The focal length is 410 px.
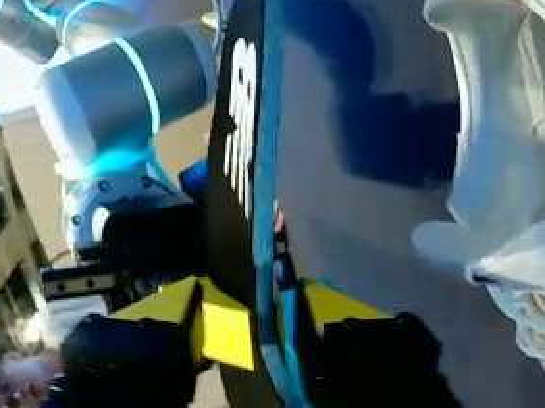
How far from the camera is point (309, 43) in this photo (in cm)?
55.3

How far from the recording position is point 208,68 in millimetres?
364

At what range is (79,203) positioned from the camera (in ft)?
0.928

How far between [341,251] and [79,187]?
18.30 inches

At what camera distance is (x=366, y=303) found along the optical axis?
0.628 metres

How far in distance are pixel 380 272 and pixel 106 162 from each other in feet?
1.292

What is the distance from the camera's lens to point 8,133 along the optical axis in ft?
6.513

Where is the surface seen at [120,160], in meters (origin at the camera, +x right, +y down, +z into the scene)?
(-0.131, -0.034, 0.332)

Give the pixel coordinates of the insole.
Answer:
(239,116)

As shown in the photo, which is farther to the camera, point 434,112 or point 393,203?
point 393,203

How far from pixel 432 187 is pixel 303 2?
0.323m

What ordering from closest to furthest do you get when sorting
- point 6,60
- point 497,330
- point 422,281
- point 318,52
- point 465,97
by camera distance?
point 465,97 → point 497,330 → point 422,281 → point 318,52 → point 6,60

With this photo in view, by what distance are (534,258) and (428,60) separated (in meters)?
0.257

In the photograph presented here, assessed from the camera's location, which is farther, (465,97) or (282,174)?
(282,174)

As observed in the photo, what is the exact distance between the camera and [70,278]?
0.592 feet

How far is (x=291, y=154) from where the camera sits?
78.2 cm

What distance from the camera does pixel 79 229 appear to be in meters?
0.271

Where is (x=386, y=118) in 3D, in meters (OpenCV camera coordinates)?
(0.127, -0.091, 0.431)
